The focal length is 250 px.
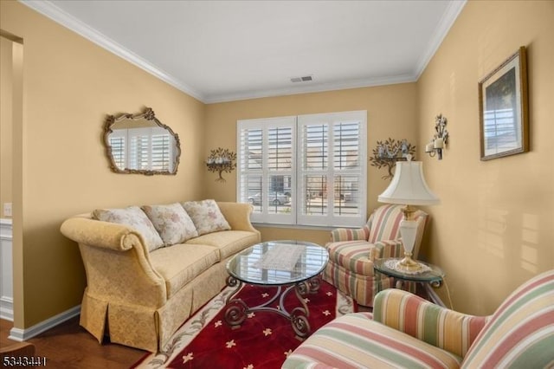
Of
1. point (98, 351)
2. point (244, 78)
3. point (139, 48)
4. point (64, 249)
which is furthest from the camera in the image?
point (244, 78)

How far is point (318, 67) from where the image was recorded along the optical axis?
3.18 m

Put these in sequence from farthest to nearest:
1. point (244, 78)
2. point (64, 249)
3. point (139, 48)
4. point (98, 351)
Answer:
point (244, 78) → point (139, 48) → point (64, 249) → point (98, 351)

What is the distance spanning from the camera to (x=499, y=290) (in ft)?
5.00

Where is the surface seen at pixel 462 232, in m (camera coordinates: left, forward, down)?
(-1.48, 2.02, 0.38)

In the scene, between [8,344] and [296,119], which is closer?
[8,344]

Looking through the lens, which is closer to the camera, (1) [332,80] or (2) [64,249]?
(2) [64,249]

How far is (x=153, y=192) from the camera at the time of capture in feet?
10.7

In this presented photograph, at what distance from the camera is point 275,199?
3949mm

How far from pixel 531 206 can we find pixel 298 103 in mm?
3038

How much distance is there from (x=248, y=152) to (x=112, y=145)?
189cm

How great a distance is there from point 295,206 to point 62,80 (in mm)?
2970

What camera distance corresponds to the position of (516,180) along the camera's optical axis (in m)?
1.38

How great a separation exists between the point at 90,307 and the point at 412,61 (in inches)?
160

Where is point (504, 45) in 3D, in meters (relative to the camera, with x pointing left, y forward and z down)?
(-1.33, 1.48, -0.81)

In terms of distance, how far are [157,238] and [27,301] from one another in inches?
40.1

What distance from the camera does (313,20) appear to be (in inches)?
89.2

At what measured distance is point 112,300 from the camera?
76.7 inches

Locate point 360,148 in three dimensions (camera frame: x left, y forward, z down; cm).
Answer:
(-118, 358, -51)

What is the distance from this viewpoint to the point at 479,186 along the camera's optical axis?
177 cm

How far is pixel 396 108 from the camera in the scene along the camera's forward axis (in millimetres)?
3455

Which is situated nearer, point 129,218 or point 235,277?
point 235,277

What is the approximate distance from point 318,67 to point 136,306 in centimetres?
310
